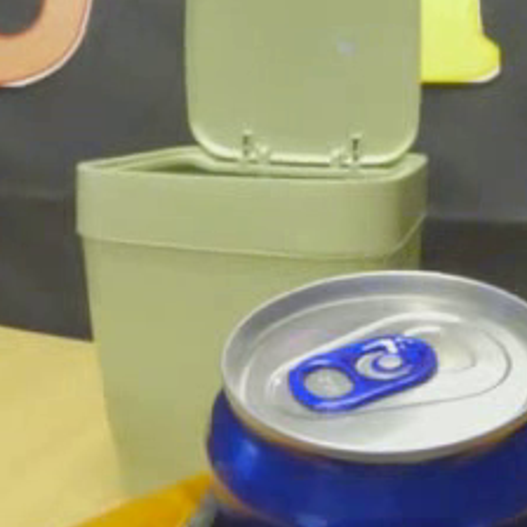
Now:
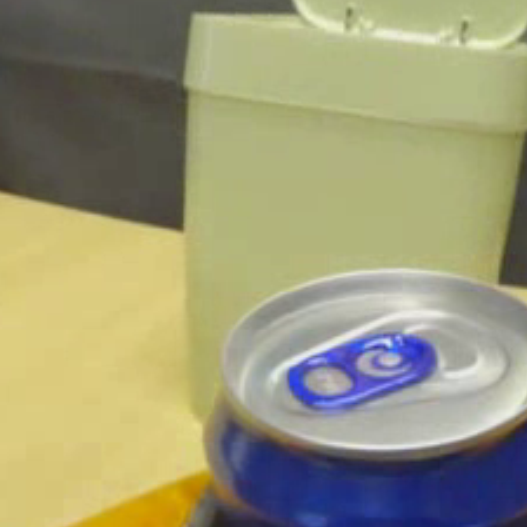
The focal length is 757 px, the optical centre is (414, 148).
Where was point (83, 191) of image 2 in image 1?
[39, 315]
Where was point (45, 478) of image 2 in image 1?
out of view
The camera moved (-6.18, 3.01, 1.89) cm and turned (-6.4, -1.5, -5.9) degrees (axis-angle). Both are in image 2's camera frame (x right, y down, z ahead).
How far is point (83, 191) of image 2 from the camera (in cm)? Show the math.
In image 1: (39, 315)
Lens distortion: too large to triangulate
Depth ≈ 90.5 cm
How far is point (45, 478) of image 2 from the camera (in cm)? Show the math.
In image 1: out of view, so can't triangulate
Depth ≈ 37.1 cm
